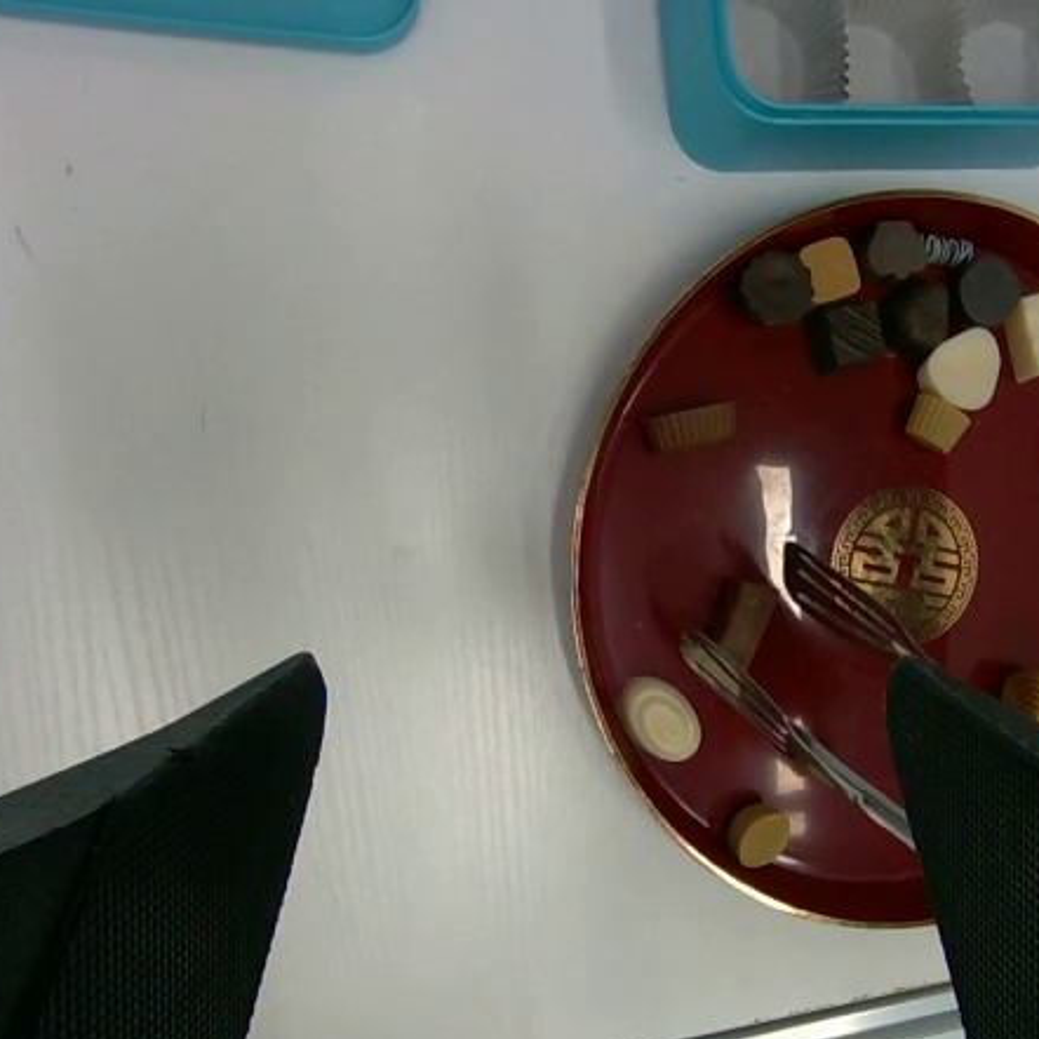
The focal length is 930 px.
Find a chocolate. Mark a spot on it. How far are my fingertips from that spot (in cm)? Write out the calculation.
Where the fingertips would meet: pixel (604, 682), depth ≈ 14.9 cm
Chocolate: pixel (776, 292), depth ≈ 35.3 cm
Ahead = object depth - fingertip depth = 35.3 - 14.9 = 20.4 cm
Right of the fingertips ≈ 6.1 cm
Down from the fingertips ≈ -12.4 cm
Total distance = sqrt(ahead^2 + right^2 + down^2) = sqrt(20.4^2 + 6.1^2 + (-12.4)^2) = 24.6 cm
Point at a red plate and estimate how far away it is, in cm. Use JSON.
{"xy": [673, 527], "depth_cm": 36.8}
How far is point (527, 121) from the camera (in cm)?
34.6
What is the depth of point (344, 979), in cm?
35.5
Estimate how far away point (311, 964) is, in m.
0.35
